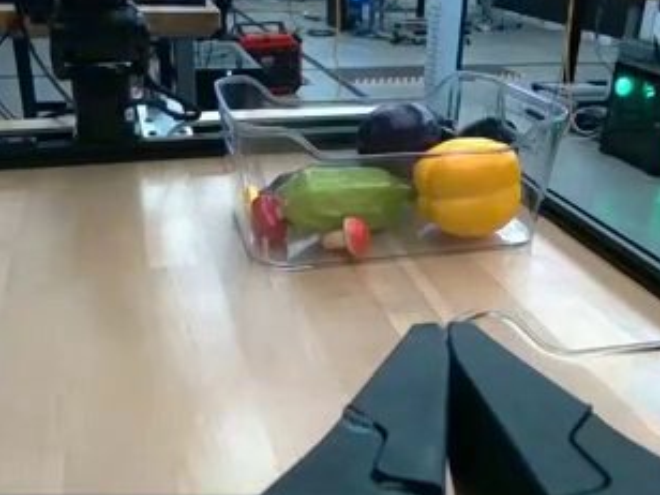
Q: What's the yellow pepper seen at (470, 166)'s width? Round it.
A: It measures about 9 centimeters.
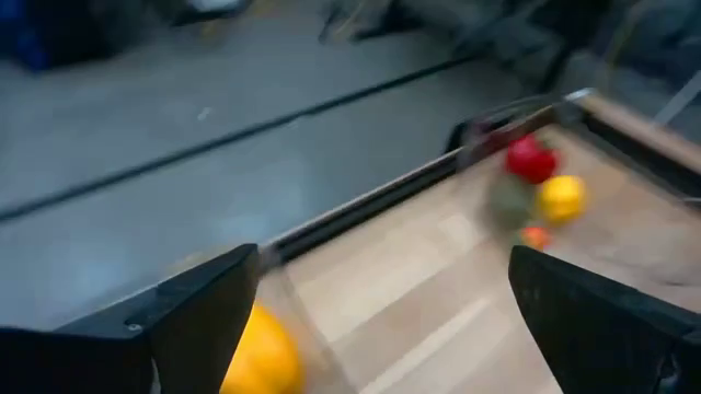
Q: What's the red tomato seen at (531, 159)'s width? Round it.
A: It measures about 7 centimeters.
